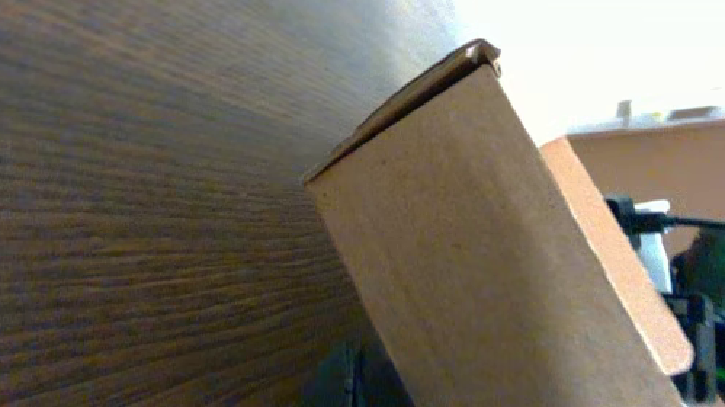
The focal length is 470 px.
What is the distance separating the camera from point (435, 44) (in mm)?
324

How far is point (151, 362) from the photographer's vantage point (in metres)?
0.111

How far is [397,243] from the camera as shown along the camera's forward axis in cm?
9.8

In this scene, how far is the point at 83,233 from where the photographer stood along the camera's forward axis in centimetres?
9.8

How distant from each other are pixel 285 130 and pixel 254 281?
0.053 meters

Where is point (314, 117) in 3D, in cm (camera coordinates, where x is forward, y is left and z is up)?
(18.2, 1.8, 3.3)

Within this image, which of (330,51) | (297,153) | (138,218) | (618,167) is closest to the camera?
(138,218)

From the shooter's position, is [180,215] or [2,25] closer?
[2,25]

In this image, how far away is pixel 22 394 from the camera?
0.283ft

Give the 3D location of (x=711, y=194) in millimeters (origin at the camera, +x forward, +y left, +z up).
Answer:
(755, -565, 15)

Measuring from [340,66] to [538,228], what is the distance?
0.139m

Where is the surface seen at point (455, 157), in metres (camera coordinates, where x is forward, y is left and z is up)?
(0.091, -0.018, 0.009)

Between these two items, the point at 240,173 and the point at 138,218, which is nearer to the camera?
the point at 138,218

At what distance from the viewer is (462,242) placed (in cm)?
9.2

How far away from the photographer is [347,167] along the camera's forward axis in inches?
3.98

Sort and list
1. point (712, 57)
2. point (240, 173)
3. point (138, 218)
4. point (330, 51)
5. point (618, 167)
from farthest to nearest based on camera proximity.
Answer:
point (618, 167) > point (712, 57) > point (330, 51) > point (240, 173) > point (138, 218)

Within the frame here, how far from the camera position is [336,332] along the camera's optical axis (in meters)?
0.184

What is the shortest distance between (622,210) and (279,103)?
265mm

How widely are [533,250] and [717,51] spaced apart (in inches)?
22.61

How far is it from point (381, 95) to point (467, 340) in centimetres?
16.5

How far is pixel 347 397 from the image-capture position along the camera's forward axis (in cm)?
7.0

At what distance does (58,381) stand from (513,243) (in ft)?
0.301

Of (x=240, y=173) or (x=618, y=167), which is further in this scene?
(x=618, y=167)
